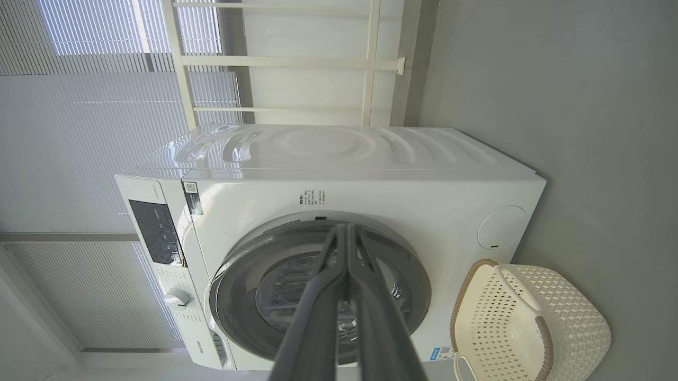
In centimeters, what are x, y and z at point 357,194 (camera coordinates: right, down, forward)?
(3.2, 0.9, 41.6)

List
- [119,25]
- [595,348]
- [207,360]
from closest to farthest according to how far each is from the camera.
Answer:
[595,348], [207,360], [119,25]

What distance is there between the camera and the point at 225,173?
0.41 meters

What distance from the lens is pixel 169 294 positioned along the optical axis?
47.8cm

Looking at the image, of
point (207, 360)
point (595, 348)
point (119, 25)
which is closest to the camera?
point (595, 348)

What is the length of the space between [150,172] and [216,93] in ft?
2.23

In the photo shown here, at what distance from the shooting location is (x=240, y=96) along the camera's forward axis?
1.00 metres

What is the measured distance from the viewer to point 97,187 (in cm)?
103.3

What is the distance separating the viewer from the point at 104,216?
1081 millimetres

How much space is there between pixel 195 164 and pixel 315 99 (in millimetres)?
687

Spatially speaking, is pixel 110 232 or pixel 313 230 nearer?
pixel 313 230

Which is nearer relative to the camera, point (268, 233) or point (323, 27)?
point (268, 233)

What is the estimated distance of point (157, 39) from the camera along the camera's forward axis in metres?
0.89

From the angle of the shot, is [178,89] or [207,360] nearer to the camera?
[207,360]

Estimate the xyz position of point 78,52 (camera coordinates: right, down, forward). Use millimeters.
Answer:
(-911, -480, 866)

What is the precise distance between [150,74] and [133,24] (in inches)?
6.48

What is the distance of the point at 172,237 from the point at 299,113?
72.4 centimetres

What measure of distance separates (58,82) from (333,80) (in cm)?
100.9

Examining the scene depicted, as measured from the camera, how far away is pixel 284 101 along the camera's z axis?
1.02 m

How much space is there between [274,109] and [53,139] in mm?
852

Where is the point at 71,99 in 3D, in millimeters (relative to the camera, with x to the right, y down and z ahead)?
(-981, -329, 914)

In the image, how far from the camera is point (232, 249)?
45.3 cm

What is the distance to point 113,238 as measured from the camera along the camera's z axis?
1.11 metres
